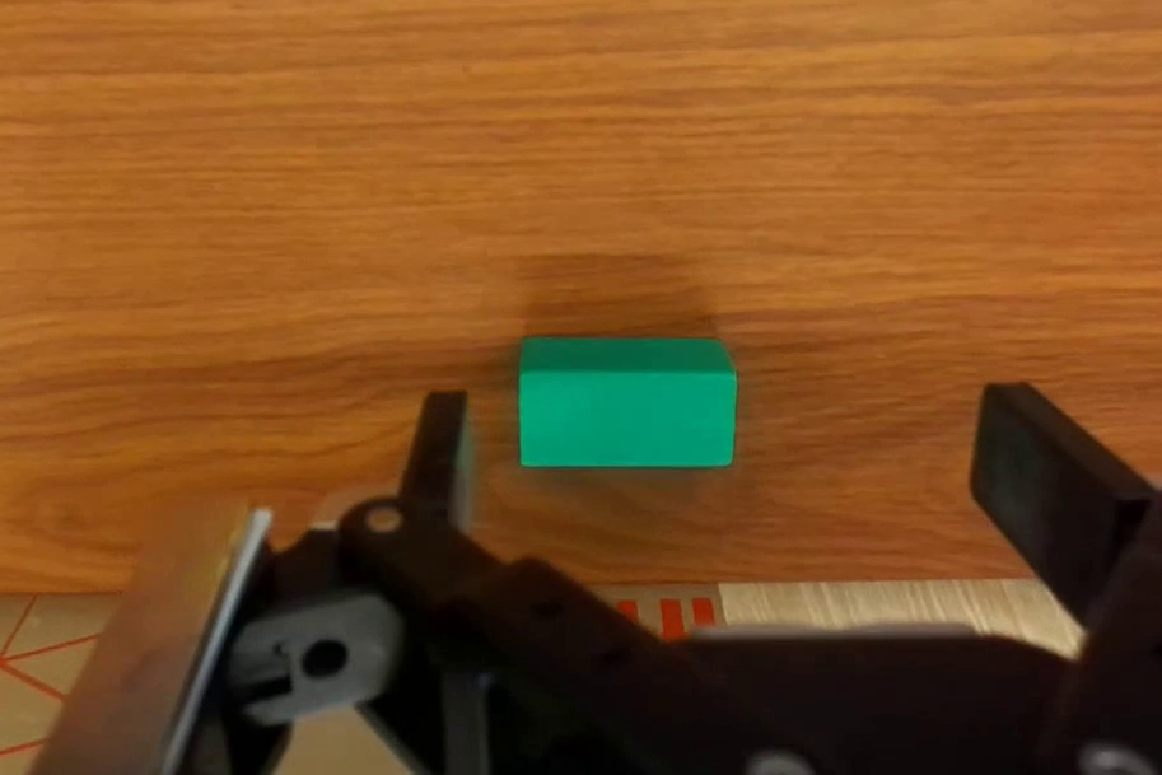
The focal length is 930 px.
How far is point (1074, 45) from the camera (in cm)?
26.0
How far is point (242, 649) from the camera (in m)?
0.103
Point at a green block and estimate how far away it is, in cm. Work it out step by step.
Location: (624, 397)
Opposite edges: (519, 402), (735, 402)
Span in the image = 735 - 519 = 216 px
Actual span ≈ 6.1 cm
Distance from the camera = focal length · actual span / span in the image = 930 · 6.1 / 216 = 26.3 cm
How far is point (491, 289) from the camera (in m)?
0.282
